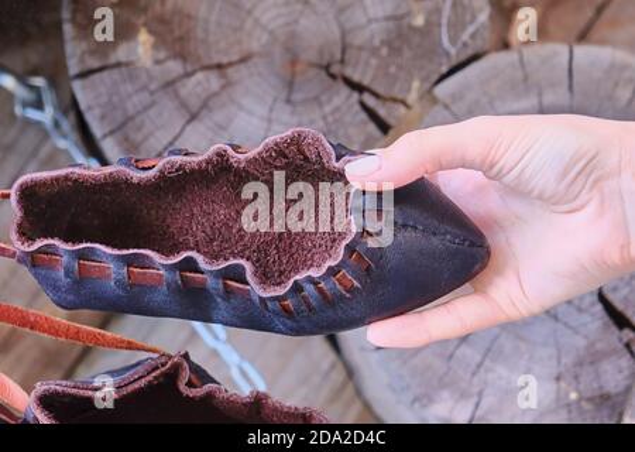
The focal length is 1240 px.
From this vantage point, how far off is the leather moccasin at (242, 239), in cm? 67
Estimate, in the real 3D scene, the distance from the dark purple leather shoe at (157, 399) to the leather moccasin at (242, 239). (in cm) 10
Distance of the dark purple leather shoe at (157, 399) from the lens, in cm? 68
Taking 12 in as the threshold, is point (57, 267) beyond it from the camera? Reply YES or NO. YES
